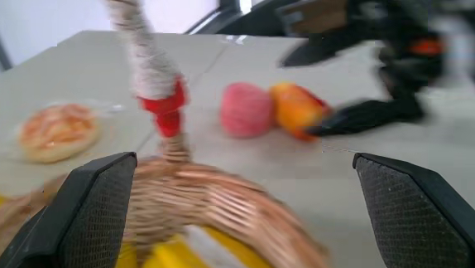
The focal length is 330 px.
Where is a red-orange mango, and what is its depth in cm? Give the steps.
Location: (299, 107)
Edges: (283, 129), (305, 89)
Size in the image = √((305 − 283)² + (129 − 89)²) = 46 px
Physical size ≈ 5.0 cm
Distance from the camera = focal length × physical size ÷ size in the image = 330 × 5.0 ÷ 46 = 35.9 cm
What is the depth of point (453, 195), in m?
0.069
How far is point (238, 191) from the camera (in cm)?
18.9
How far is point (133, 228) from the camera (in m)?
0.229
